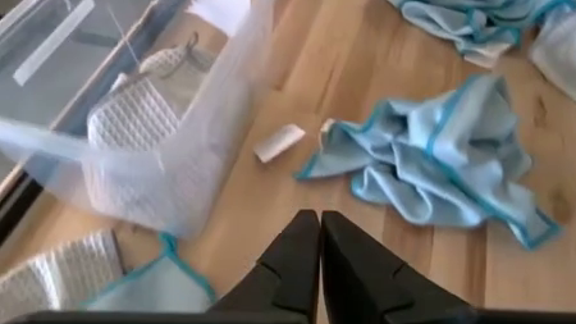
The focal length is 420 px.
<question>I want the depth gap: how far behind the spot at (51, 299) is the spot at (528, 37)?</question>
<answer>about 0.197 meters</answer>
<question>How far is the spot at (150, 204) from the spot at (105, 259)?</question>
<answer>about 0.065 meters</answer>
<question>I'd like the distance from the camera to the spot at (144, 45).</question>
<answer>about 0.459 meters</answer>
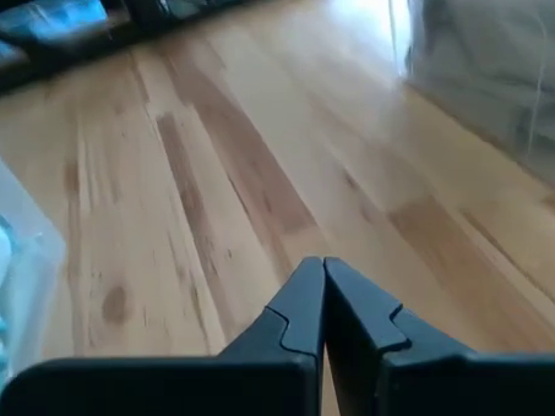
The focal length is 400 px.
<question>How far is the spot at (311, 168) from the spot at (69, 191)?</question>
<answer>about 0.234 meters</answer>
<question>I'd like the distance from the camera to the spot at (175, 137).</question>
<answer>about 0.409 meters</answer>
